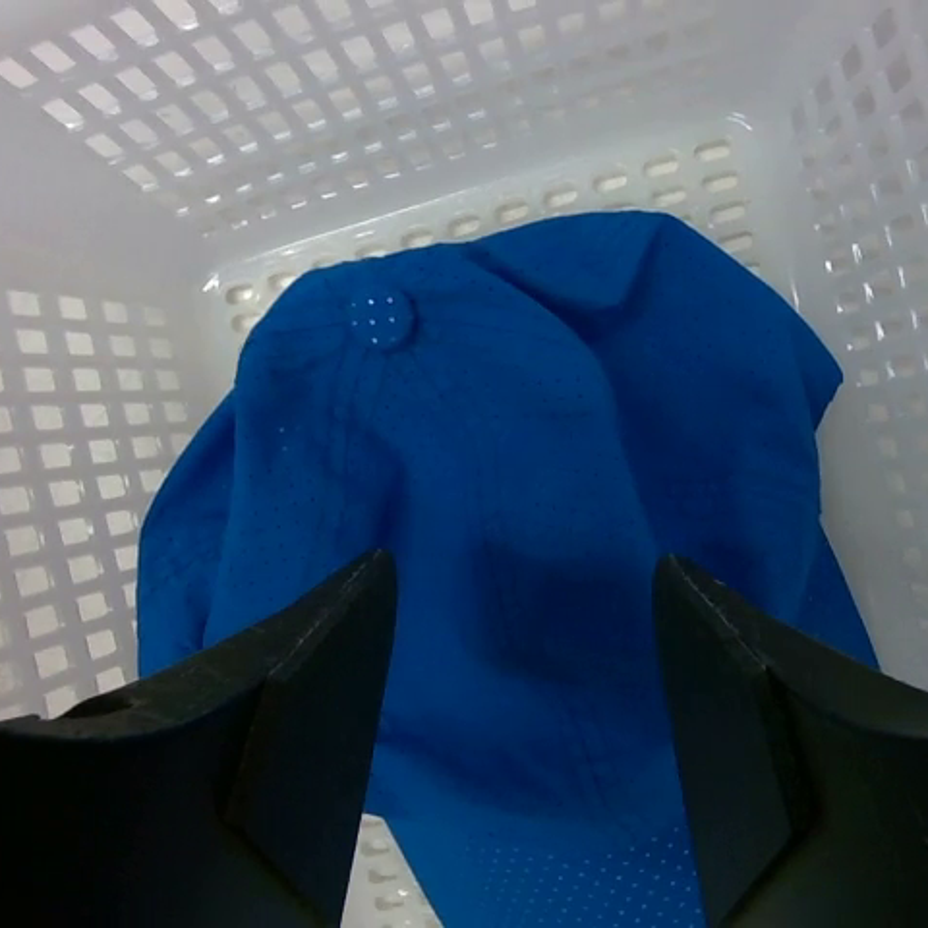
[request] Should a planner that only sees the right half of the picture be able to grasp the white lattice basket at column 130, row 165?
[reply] no
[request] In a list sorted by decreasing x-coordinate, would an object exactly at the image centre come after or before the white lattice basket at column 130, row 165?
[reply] before
